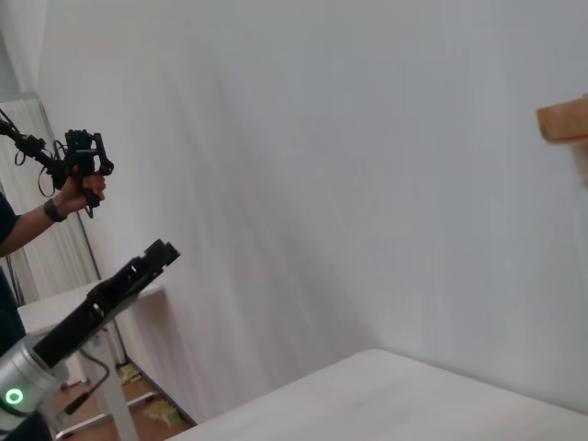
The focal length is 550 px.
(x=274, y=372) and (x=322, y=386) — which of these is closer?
(x=322, y=386)

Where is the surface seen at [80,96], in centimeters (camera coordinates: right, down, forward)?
(-85.6, -49.1, 218.8)

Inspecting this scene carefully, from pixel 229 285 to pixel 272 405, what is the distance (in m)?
0.61

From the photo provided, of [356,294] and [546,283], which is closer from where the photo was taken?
[546,283]

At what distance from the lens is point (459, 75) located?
2.002ft

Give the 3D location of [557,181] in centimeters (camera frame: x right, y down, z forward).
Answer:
(25.0, -3.9, 54.6)

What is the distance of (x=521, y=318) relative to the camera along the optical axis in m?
0.63

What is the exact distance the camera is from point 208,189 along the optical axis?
1.32 metres

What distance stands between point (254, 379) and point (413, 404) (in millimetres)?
777

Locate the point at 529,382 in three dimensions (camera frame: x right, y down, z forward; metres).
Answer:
(0.263, 0.184, 0.644)

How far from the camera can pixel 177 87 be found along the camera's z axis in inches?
51.63

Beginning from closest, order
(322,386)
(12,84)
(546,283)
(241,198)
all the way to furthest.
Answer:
(546,283), (322,386), (241,198), (12,84)

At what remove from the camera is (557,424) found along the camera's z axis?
1.918 ft

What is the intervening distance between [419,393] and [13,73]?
3.39m

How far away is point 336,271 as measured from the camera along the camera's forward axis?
36.68 inches

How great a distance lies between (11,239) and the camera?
1188mm

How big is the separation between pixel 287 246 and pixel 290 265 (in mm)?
39

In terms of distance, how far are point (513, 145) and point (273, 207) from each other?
1.840 ft

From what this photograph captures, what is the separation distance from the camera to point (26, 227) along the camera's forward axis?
1.20 metres

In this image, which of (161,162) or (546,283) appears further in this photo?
(161,162)

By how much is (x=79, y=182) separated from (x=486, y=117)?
0.89 meters

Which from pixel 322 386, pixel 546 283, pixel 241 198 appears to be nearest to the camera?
pixel 546 283

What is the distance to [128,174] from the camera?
6.262 ft
